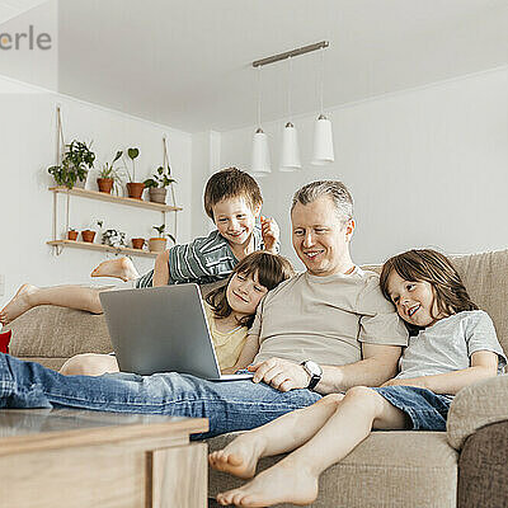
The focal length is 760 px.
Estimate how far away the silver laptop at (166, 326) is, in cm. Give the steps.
Opposite edges: (109, 336), (232, 336)
Actual size ≈ 29.0 cm
Size in the image = 232 - 109 = 123 px
Depth = focal length · actual size / size in the image = 760 · 29.0 / 123 = 179.2 cm
